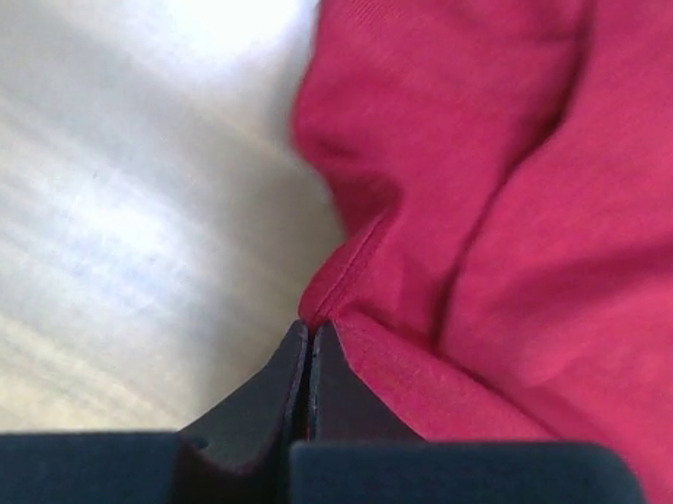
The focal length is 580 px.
Input: Tell me the distance from the camera to the spot at [534, 409].
Output: About 22.0 cm
Input: If you measured straight from the spot at [31, 62] to the spot at [534, 409] with a ruler, what would you get?
Output: About 21.2 cm
Input: If you measured straight from the spot at [214, 198] to the spot at [547, 208] with a ruler, what would you get?
Output: About 11.5 cm
Input: Give me the range from the camera to the spot at [214, 198].
Output: About 19.4 cm
Input: Say the depth of the spot at [79, 282].
Output: About 19.6 cm
Input: How much is the distance from the spot at [63, 154] to the spot at [131, 117]?
Output: About 2.5 cm
Input: Has the spot at [31, 62] got more than 7.4 cm of space between it and the camera? Return a boolean.
Output: True
Input: Estimate depth: the spot at [131, 117].
Output: About 18.4 cm
